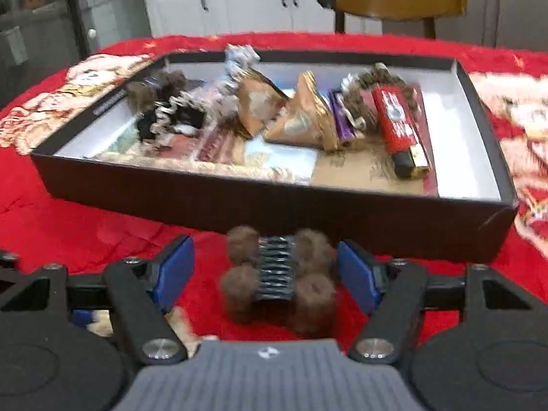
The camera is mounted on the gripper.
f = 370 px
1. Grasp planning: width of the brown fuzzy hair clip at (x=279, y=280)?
0.044 m.
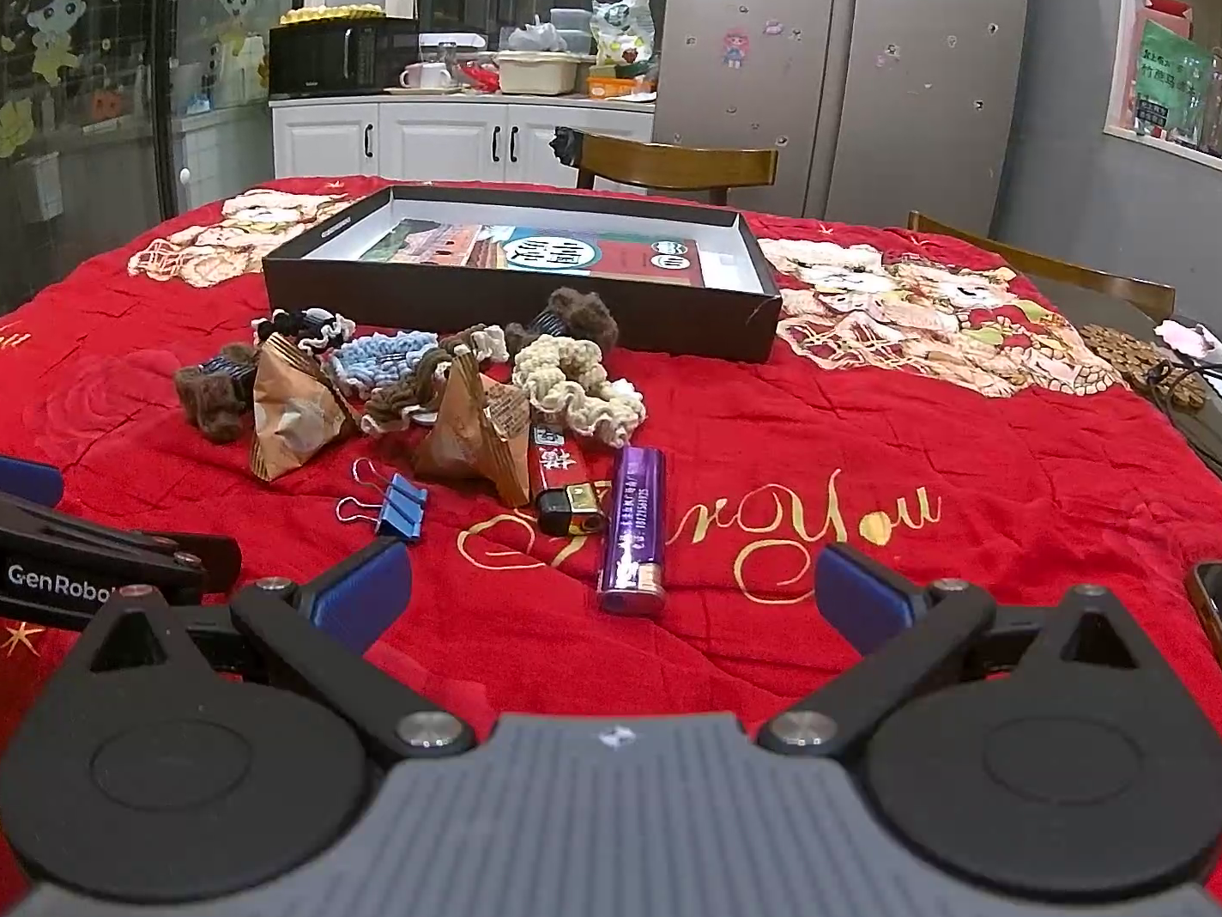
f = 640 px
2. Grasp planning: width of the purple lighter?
0.020 m.
